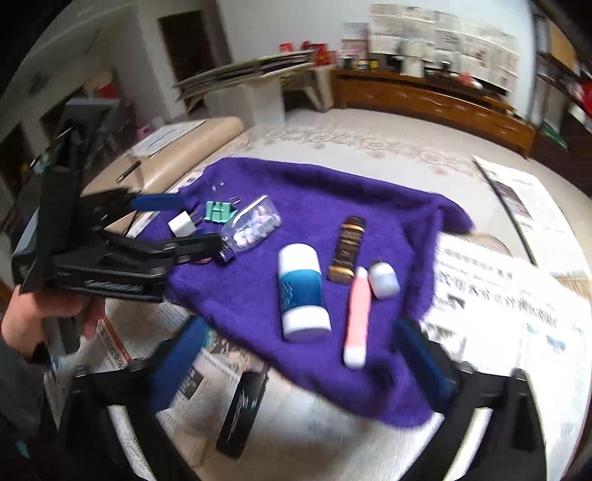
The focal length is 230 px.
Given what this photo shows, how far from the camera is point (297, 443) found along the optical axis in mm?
126

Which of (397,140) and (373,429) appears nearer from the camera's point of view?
(373,429)

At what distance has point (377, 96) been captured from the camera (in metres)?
1.491

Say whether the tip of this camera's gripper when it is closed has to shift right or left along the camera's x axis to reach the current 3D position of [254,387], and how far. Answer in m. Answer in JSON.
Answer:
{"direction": "left", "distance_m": 0.037}

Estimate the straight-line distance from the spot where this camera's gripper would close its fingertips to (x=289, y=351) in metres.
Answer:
0.033

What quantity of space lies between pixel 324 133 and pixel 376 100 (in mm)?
1609

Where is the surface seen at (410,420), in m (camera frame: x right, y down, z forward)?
(0.081, 0.123, 0.119)

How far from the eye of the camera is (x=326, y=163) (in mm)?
351

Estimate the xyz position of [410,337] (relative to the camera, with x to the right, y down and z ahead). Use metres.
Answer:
(0.050, 0.039, 0.091)

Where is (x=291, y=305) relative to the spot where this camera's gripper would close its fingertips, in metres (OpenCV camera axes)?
(-0.008, 0.002, 0.033)

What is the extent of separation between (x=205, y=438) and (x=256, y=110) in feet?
5.307

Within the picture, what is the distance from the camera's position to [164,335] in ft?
0.647

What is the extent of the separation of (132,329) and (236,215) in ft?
0.612

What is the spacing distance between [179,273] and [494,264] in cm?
36.5

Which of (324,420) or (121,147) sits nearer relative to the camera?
(324,420)

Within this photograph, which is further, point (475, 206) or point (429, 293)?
point (475, 206)

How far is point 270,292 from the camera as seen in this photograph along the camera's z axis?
8.25 inches

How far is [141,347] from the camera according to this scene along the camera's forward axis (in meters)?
0.189

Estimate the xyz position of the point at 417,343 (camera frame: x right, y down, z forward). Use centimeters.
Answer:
(5.1, 3.9, 8.4)

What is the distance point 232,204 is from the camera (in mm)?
305

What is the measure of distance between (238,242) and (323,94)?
6.460 ft

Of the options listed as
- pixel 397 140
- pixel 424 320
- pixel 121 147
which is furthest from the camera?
pixel 121 147

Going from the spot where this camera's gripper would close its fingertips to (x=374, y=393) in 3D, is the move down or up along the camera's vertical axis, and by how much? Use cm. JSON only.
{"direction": "down", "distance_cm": 5.0}

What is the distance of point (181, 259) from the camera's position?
0.429 ft

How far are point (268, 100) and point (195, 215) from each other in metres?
1.415

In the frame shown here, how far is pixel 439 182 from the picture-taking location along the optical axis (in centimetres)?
28.7

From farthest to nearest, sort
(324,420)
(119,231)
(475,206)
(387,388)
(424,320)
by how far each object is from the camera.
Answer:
(119,231), (475,206), (424,320), (324,420), (387,388)
